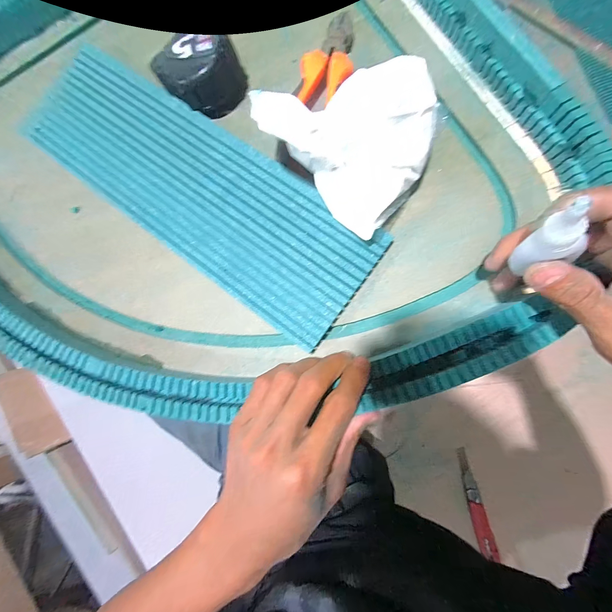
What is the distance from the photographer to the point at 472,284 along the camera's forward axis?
23.6cm

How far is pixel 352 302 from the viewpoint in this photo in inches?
9.60

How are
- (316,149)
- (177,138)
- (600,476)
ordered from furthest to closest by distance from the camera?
1. (600,476)
2. (177,138)
3. (316,149)

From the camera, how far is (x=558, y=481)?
0.52 meters

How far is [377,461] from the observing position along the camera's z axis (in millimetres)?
417

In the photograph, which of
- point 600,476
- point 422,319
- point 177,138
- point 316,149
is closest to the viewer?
point 316,149

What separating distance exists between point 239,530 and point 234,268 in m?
0.20

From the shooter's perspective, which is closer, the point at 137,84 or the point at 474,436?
the point at 137,84

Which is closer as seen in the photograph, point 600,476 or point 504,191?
point 504,191

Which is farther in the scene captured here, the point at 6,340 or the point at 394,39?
the point at 394,39

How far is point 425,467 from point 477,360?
47.0 centimetres

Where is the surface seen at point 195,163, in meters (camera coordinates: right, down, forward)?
(-0.108, -0.139, 0.263)

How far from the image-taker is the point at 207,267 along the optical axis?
24.9 centimetres

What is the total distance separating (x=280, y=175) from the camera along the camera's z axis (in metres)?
0.25

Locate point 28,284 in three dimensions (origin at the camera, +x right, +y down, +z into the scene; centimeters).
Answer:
(-28.9, -2.2, 28.0)

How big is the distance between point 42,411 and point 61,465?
22.8cm

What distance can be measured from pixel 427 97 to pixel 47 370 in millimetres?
378

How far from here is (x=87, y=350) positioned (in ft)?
0.80

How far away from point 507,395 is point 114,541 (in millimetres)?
1426

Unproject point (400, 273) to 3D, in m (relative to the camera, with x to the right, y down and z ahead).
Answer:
(0.085, -0.029, 0.241)

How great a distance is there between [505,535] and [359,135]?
724 millimetres

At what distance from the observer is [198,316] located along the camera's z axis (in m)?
0.26

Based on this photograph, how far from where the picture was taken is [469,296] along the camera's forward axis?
0.769 feet
